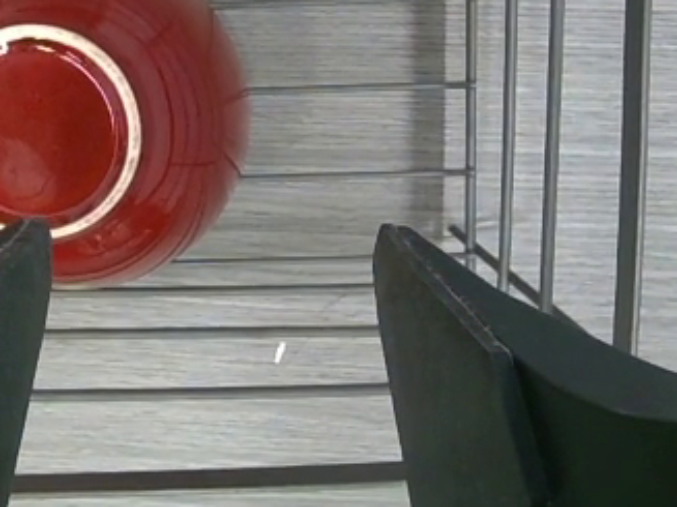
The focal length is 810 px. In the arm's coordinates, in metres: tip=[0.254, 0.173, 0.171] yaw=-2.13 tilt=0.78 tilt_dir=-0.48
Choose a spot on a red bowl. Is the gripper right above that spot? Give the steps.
Red bowl: pixel (75, 92)
Spot straight below the gripper: (242, 169)
Offset right in the picture ~ -0.042 m
Offset up in the picture ~ 0.026 m
Picture right, in the arm's axes = (cos(yaw), sin(yaw)) = (cos(-2.13), sin(-2.13)) = (-0.531, -0.848)
Picture up, in the arm's axes = (-sin(yaw), cos(yaw)) = (0.848, -0.531)
Move = offset right * picture right + offset up * picture up = -0.042 * (-0.531, -0.848) + 0.026 * (0.848, -0.531) = (0.044, 0.022) m
New position = tip + move = (0.254, 0.173) + (0.044, 0.022) = (0.298, 0.195) m
Length of the move = sqrt(0.044**2 + 0.022**2) = 0.049 m
Lined up (within 0.02 m)? 0.049 >= 0.02, so no
